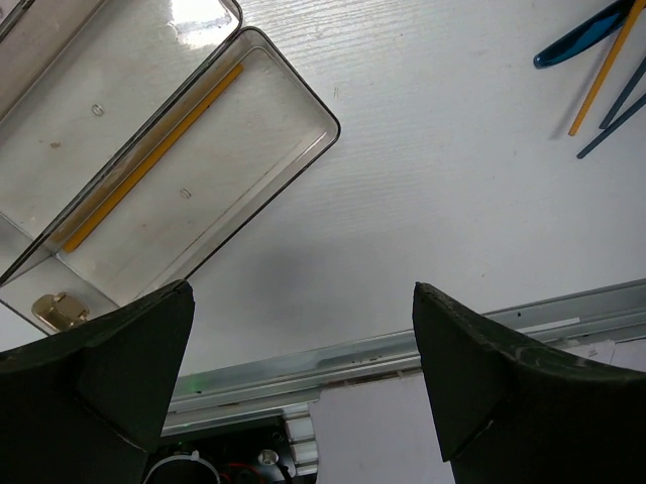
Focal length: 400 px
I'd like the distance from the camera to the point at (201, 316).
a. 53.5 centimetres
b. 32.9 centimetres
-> b. 32.9 centimetres
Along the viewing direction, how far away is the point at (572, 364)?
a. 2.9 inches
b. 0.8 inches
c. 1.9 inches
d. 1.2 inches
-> a. 2.9 inches
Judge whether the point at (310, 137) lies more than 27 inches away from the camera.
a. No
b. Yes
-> a. No
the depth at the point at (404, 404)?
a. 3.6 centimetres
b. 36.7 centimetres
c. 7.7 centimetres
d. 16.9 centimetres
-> b. 36.7 centimetres
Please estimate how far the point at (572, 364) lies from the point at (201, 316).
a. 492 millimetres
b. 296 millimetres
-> b. 296 millimetres
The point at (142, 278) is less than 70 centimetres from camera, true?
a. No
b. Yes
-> b. Yes
